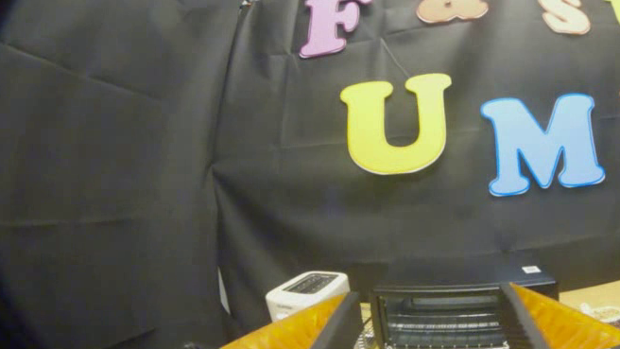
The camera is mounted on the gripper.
Pixel (291,324) is at a depth of 12cm.
Pixel (524,217) is at a depth of 66cm.
Pixel (328,316) is at a depth of 12cm.
Pixel (410,291) is at a depth of 50cm.
